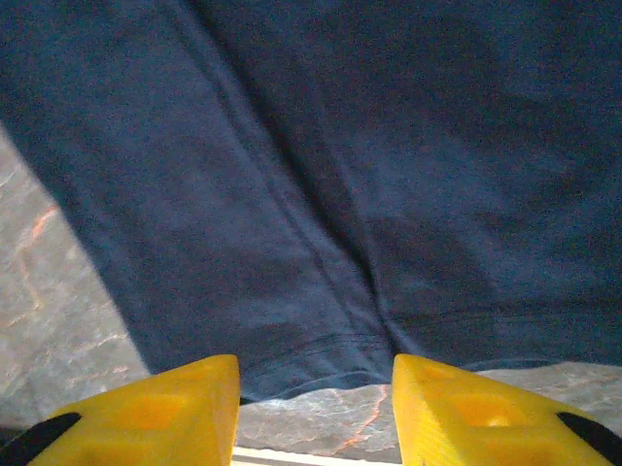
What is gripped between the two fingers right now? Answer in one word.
Nothing

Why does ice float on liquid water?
Ice floats because it is less dense than liquid water.

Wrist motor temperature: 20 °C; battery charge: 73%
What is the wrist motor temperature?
20 °C

Is the gripper going to be short of the hem seen at 316,363 even after moving 51 mm in the direction it points?
Yes

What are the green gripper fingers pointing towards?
The gripper fingers are yellow, not green, and they point towards the lower edge of the dark blue cloth.

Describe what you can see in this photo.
A dark blue piece of fabric with a long fold and a stitched lower edge fills most of the view. It lies on a grey, stone-patterned surface with some reddish veins. Two yellow gripper fingers with black parts reach in from the bottom, spread apart.

